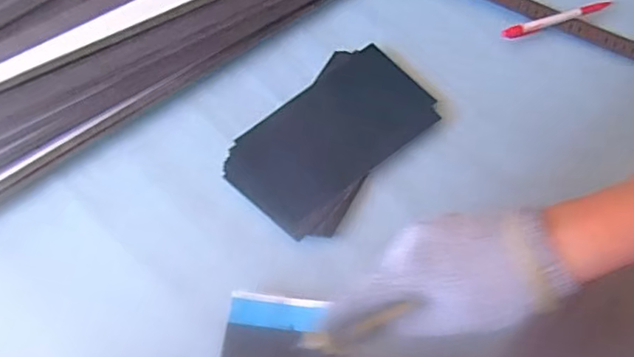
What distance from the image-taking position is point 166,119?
1.782ft

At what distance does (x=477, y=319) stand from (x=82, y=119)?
1.306 feet

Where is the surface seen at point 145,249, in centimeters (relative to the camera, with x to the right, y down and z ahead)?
(-14.9, 6.2, 49.9)

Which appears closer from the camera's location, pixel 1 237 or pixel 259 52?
pixel 1 237

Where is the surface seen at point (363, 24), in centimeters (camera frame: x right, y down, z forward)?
(4.9, -16.2, 58.7)

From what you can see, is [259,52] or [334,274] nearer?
[334,274]

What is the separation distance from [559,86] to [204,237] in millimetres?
385

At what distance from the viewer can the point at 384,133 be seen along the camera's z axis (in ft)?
1.731

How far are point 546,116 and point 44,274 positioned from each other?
0.490 meters

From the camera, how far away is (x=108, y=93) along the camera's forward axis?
543 millimetres

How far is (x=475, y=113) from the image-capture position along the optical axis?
1.802 ft

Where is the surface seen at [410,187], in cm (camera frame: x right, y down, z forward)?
(8.6, 0.8, 51.2)

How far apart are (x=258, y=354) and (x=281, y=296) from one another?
0.049 m

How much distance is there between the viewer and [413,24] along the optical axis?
0.589m

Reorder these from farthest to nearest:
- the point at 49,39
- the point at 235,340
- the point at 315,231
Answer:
1. the point at 49,39
2. the point at 315,231
3. the point at 235,340

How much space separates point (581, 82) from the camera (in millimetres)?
571

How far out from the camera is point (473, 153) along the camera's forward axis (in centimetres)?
53.0

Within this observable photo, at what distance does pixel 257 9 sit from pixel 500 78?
26.2 cm

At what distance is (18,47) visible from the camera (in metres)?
0.568

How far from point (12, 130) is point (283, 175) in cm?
25.3

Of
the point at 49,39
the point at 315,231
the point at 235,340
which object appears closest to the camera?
the point at 235,340

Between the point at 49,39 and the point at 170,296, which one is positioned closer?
the point at 170,296

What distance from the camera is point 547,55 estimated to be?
579 mm
